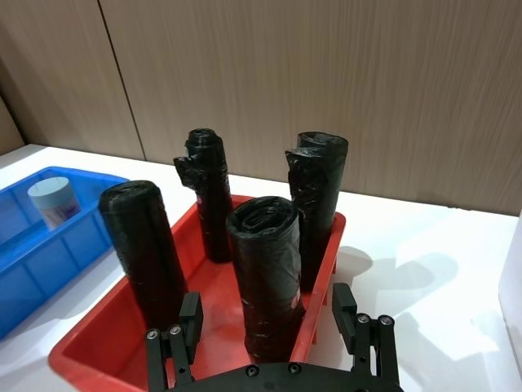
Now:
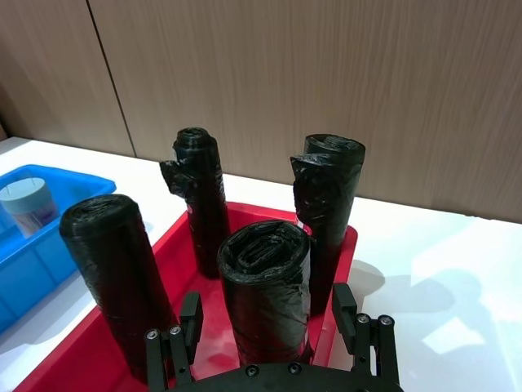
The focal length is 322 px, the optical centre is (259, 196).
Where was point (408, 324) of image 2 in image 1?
[392, 298]
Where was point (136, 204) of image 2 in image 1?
[158, 188]
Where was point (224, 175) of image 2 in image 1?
[228, 173]
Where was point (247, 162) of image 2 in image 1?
[249, 163]
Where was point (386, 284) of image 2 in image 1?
[373, 266]
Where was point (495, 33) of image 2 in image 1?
[463, 45]
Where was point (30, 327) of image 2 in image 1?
[59, 305]
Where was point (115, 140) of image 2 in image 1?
[126, 143]
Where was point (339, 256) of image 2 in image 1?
[329, 238]
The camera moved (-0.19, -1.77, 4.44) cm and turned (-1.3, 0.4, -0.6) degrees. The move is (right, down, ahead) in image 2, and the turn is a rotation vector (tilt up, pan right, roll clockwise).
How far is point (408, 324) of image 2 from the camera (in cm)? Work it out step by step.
Match in image 1: (392, 298)
Lens distortion: small
With the camera's turn undone = (392, 298) rotated by (1.3, -0.4, 0.6) degrees = (387, 291)
Disparity in y = 291 - 324 = -33 px
Pixels from centre = 291 - 196 = 95 px
Depth = (focal length * move down - pixels from centre * move ahead) / disparity = (322 * (-1.77) - 95 * 4.44) / (-33) = (-569.94 - 421.8) / (-33) = -991.74 / (-33) = 30.1 cm
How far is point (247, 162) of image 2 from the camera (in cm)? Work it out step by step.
Match in image 1: (249, 163)
Lens distortion: small
With the camera's turn undone = (249, 163) rotated by (1.3, -0.4, 0.6) degrees = (247, 155)
Disparity in y = 155 - 162 = -7 px, too small to triangulate
Depth: about 52.3 cm
